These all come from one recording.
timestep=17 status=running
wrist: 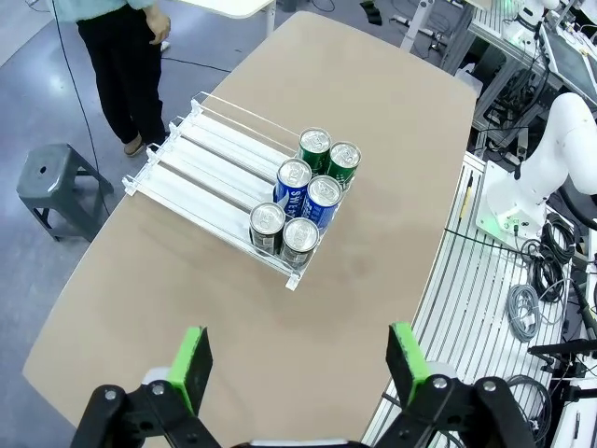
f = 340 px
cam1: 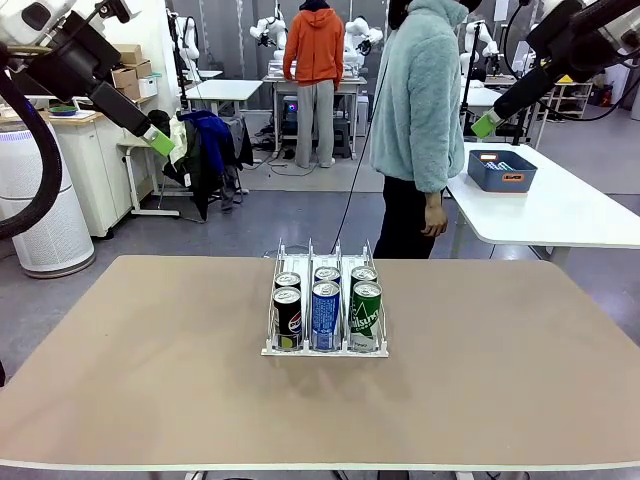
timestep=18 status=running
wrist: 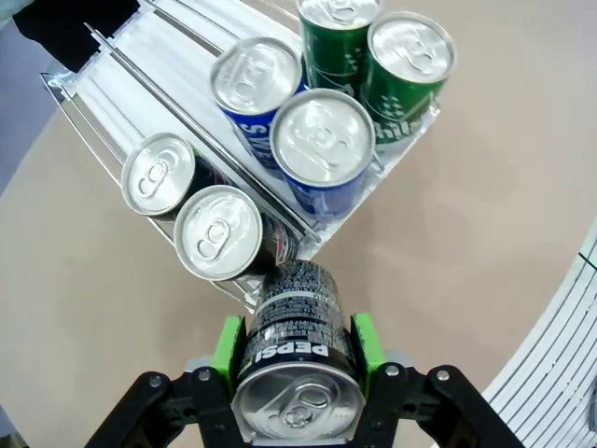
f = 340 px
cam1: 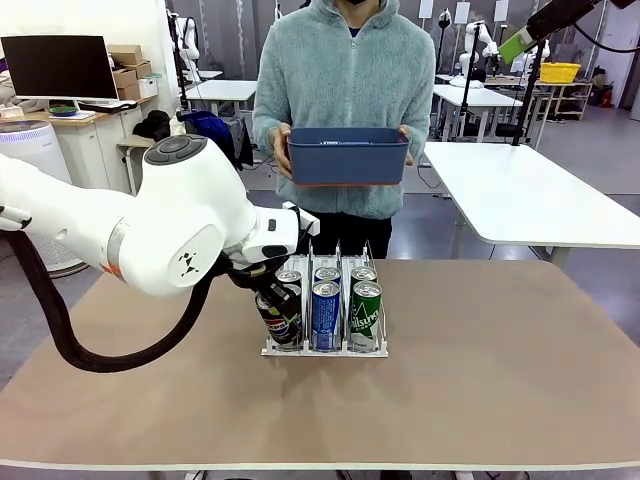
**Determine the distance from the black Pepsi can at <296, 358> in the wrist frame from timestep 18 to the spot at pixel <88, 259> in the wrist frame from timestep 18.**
31.4 cm

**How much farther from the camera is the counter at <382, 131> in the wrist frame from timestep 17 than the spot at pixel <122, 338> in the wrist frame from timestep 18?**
42.5 cm

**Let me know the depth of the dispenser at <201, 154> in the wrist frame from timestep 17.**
64.7 cm

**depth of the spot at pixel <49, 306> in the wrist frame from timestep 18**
31.5 cm

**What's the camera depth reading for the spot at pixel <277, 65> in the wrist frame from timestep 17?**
76.8 cm

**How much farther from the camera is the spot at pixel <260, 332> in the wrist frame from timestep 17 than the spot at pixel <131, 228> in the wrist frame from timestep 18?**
22.5 cm

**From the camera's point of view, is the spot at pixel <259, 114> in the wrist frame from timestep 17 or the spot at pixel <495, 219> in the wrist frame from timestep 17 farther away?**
the spot at pixel <495, 219> in the wrist frame from timestep 17

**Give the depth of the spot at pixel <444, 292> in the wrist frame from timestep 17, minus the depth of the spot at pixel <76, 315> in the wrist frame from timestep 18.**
43.6 cm

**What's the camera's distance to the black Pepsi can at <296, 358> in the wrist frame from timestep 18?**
10.2 cm

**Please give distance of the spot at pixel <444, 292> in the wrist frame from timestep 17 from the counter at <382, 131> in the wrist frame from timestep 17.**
40.7 cm

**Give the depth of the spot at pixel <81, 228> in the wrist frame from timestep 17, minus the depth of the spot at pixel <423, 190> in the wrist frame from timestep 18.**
99.6 cm

